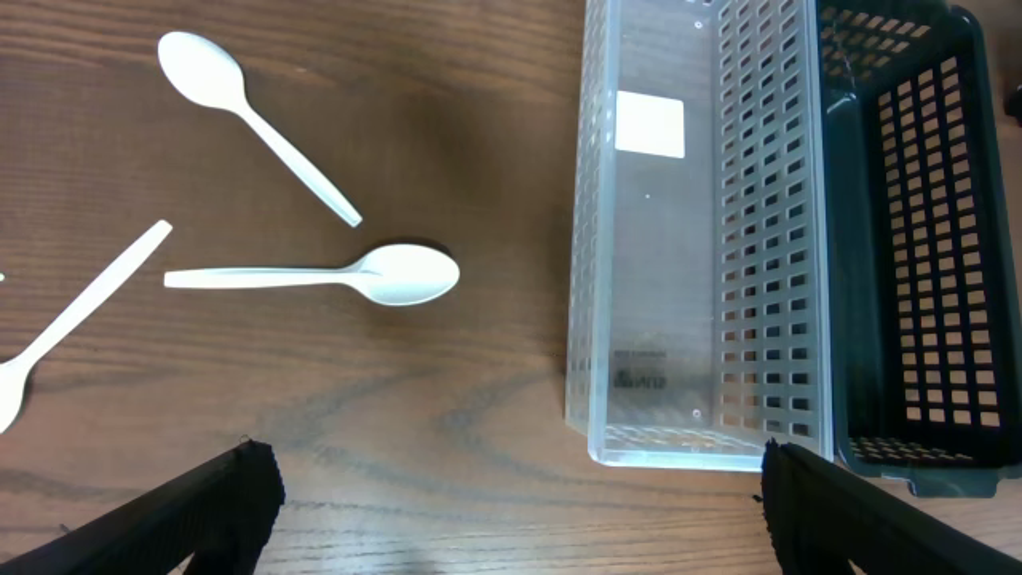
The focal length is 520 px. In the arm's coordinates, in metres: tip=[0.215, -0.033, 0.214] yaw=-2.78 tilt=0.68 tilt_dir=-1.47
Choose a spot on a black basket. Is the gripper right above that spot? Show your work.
Black basket: at (923, 304)
Going straight down, the gripper lands at: (437, 414)
Error right in the picture ~ 0.321 m
Error up in the picture ~ 0.073 m
Picture right, in the arm's axes = (cos(yaw), sin(yaw)) = (cos(-2.78), sin(-2.78)) = (-0.935, -0.354)
Picture up, in the arm's axes = (-sin(yaw), cos(yaw)) = (0.354, -0.935)
Move = error right * picture right + error up * picture up = 0.321 * (-0.935, -0.354) + 0.073 * (0.354, -0.935) = (-0.274, -0.182) m
New position = tip + move = (0.215, -0.033) + (-0.274, -0.182) = (-0.059, -0.215) m
Length of the move = sqrt((-0.274)**2 + (-0.182)**2) = 0.329 m
Lined up (within 0.02 m)? 0.329 >= 0.02, so no
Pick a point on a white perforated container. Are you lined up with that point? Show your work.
White perforated container: at (700, 366)
Going straight down, the gripper lands at: (437, 414)
Error right in the picture ~ 0.174 m
Error up in the picture ~ 0.031 m
Picture right, in the arm's axes = (cos(yaw), sin(yaw)) = (cos(-2.78), sin(-2.78)) = (-0.935, -0.354)
Picture up, in the arm's axes = (-sin(yaw), cos(yaw)) = (0.354, -0.935)
Move = error right * picture right + error up * picture up = 0.174 * (-0.935, -0.354) + 0.031 * (0.354, -0.935) = (-0.152, -0.091) m
New position = tip + move = (0.215, -0.033) + (-0.152, -0.091) = (0.063, -0.124) m
Length of the move = sqrt((-0.152)**2 + (-0.091)**2) = 0.177 m
Lined up (within 0.02 m)? 0.177 >= 0.02, so no
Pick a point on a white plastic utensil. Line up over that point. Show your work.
White plastic utensil: at (406, 273)
Going straight down, the gripper lands at: (437, 414)
Error right in the picture ~ -0.022 m
Error up in the picture ~ 0.083 m
Picture right, in the arm's axes = (cos(yaw), sin(yaw)) = (cos(-2.78), sin(-2.78)) = (-0.935, -0.354)
Picture up, in the arm's axes = (-sin(yaw), cos(yaw)) = (0.354, -0.935)
Move = error right * picture right + error up * picture up = -0.022 * (-0.935, -0.354) + 0.083 * (0.354, -0.935) = (0.050, -0.070) m
New position = tip + move = (0.215, -0.033) + (0.050, -0.070) = (0.265, -0.103) m
Length of the move = sqrt(0.050**2 + (-0.070)**2) = 0.086 m
Lined up to begin with (within 0.02 m)? 0.086 >= 0.02, so no
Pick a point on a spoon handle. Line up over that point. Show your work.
Spoon handle: at (307, 173)
Going straight down, the gripper lands at: (437, 414)
Error right in the picture ~ -0.084 m
Error up in the picture ~ 0.144 m
Picture right, in the arm's axes = (cos(yaw), sin(yaw)) = (cos(-2.78), sin(-2.78)) = (-0.935, -0.354)
Picture up, in the arm's axes = (-sin(yaw), cos(yaw)) = (0.354, -0.935)
Move = error right * picture right + error up * picture up = -0.084 * (-0.935, -0.354) + 0.144 * (0.354, -0.935) = (0.130, -0.105) m
New position = tip + move = (0.215, -0.033) + (0.130, -0.105) = (0.345, -0.138) m
Length of the move = sqrt(0.130**2 + (-0.105)**2) = 0.167 m
Lined up to begin with (within 0.02 m)? 0.167 >= 0.02, so no
